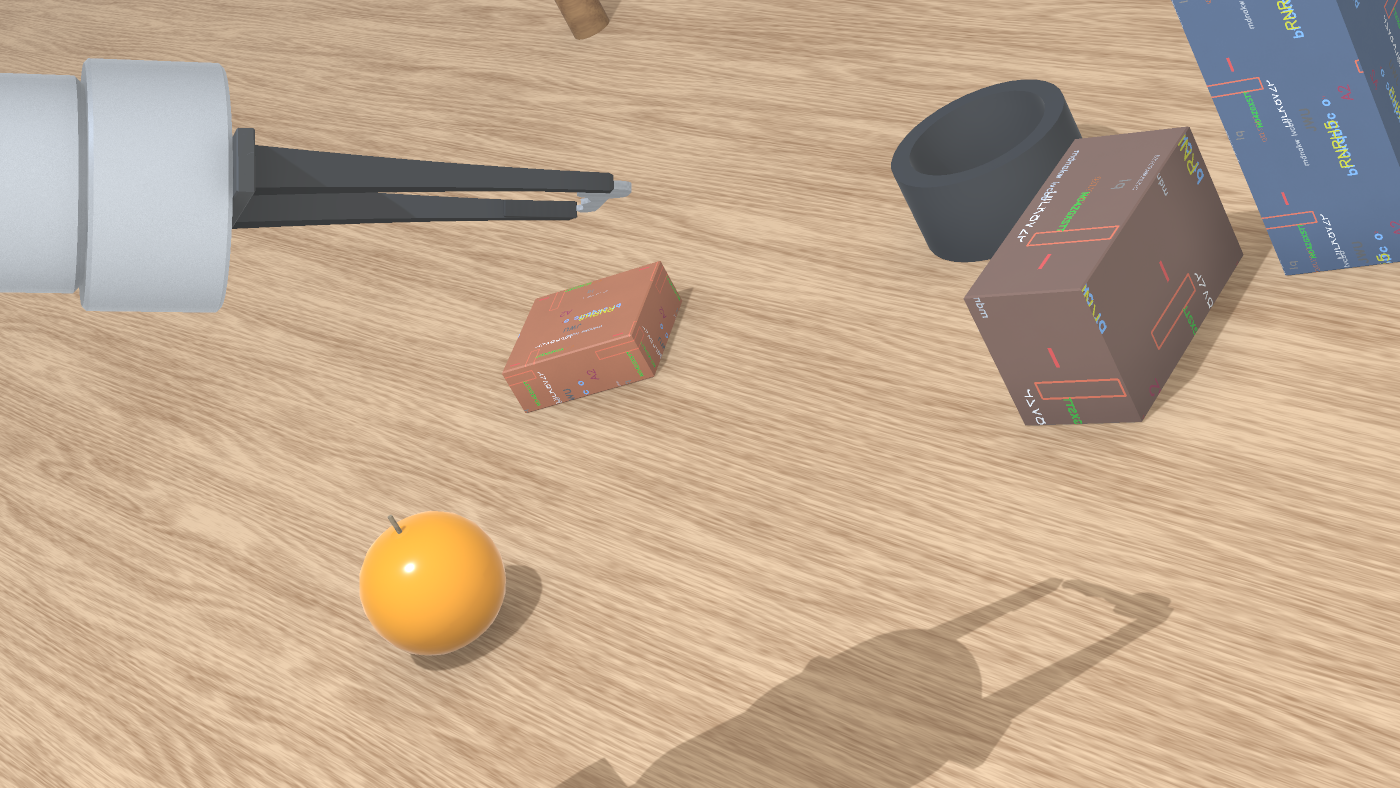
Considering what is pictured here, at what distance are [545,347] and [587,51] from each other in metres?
0.470

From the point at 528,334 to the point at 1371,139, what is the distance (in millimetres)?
504

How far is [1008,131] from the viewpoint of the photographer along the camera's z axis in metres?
1.431

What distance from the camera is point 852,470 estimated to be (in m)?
1.273

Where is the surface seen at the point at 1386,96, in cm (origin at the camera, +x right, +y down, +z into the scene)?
(30.0, -13.0, 116.8)

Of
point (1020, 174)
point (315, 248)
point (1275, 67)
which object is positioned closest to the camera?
point (1275, 67)

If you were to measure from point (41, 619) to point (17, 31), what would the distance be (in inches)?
47.95

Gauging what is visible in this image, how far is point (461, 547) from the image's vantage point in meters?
1.273

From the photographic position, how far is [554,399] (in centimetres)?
146.2

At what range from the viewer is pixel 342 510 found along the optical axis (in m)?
1.478

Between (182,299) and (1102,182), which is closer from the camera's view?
(182,299)

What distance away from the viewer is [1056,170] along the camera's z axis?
1.258 metres

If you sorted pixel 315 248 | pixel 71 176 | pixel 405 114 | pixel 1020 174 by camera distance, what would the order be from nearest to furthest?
1. pixel 71 176
2. pixel 1020 174
3. pixel 315 248
4. pixel 405 114

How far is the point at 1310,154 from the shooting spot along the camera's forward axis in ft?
3.903

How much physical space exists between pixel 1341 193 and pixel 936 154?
0.284 m

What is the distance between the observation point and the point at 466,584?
126.8 centimetres

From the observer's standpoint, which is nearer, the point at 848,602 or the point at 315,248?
the point at 848,602

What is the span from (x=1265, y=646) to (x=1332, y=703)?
4.9 cm

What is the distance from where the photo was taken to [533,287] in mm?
1601

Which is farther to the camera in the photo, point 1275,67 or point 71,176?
point 1275,67

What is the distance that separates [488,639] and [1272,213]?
1.388 feet

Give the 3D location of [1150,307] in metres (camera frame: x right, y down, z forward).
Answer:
(0.203, -0.039, 1.204)

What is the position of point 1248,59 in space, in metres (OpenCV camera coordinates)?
(0.240, -0.147, 1.171)
